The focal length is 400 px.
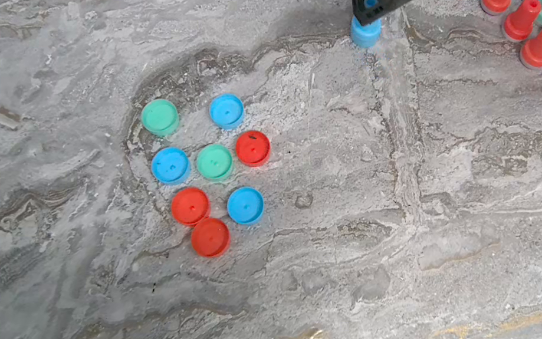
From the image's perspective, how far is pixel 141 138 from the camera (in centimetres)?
33.1

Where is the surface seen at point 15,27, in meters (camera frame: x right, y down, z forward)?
(-0.201, -0.107, 0.375)

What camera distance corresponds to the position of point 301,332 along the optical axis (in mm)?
271

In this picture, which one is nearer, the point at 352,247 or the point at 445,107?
the point at 352,247

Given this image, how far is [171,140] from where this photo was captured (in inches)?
12.97

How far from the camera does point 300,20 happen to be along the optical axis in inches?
14.23

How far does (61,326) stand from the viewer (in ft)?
0.943

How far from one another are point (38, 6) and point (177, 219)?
0.218 meters

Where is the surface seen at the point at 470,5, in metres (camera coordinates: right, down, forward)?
(0.192, -0.149, 0.356)

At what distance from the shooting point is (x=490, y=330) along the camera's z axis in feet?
0.846

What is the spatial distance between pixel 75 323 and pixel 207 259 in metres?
0.089

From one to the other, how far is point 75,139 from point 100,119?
22mm

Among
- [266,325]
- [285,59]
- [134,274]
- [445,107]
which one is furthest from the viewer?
[285,59]

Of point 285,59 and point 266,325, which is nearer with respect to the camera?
point 266,325

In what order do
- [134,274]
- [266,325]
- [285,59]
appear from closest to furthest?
[266,325], [134,274], [285,59]

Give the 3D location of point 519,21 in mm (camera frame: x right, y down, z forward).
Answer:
(223, -126, 324)

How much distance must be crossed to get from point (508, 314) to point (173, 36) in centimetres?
34.0

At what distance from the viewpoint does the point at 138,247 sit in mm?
301

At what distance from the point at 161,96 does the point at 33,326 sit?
0.172 metres

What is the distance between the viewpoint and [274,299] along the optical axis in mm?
280

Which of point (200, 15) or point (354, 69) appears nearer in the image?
point (354, 69)

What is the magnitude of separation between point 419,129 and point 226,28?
185mm

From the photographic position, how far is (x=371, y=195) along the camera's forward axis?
0.985 feet
